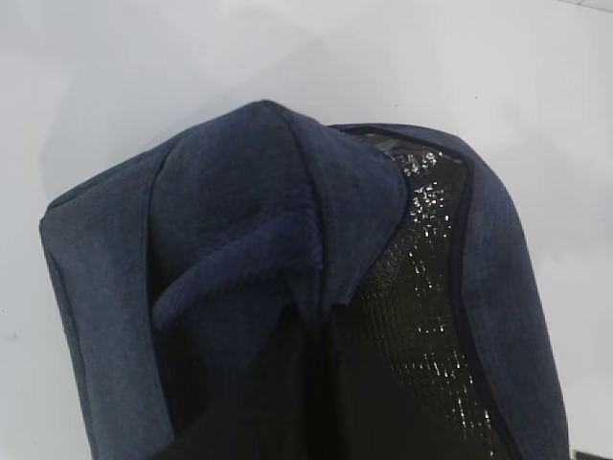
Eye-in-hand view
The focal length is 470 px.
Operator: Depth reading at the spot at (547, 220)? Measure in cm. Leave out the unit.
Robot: 42.1
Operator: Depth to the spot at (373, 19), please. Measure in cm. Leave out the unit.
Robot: 39.7
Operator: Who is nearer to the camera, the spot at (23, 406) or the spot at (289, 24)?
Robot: spot at (23, 406)
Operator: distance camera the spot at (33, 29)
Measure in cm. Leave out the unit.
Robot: 30.3
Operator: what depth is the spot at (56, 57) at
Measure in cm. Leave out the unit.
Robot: 30.5
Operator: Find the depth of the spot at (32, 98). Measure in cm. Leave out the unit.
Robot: 29.6
